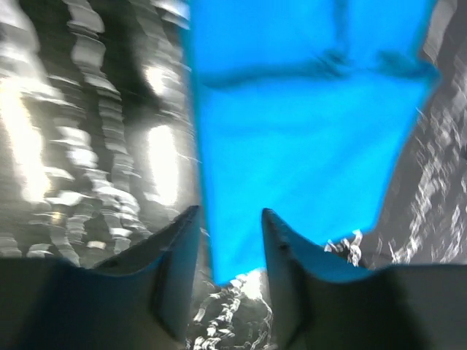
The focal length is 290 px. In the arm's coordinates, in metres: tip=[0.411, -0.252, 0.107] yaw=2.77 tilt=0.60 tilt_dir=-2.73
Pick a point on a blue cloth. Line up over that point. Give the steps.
Blue cloth: pixel (307, 149)
Spot straight below the gripper: (181, 156)
Offset right in the image ≈ 0.113 m
Offset up in the image ≈ -0.007 m, after correcting for the viewing angle (in raw pixels, the point is above the landing spot)
Image right, in the arm's axes = (cos(yaw), sin(yaw)) = (cos(2.77), sin(2.77)) = (-0.932, 0.363)
Image up, in the arm's axes = (-sin(yaw), cos(yaw)) = (-0.363, -0.932)
Move = offset right × image right + offset up × image up = 0.113 × (-0.932, 0.363) + (-0.007) × (-0.363, -0.932) = (-0.103, 0.048) m
New position = tip + move = (0.411, -0.252) + (-0.103, 0.048) = (0.308, -0.204) m
Length of the move = √((-0.103)² + 0.048²) = 0.114 m
Lined up to begin with (within 0.02 m)? 0.114 ≥ 0.02, so no
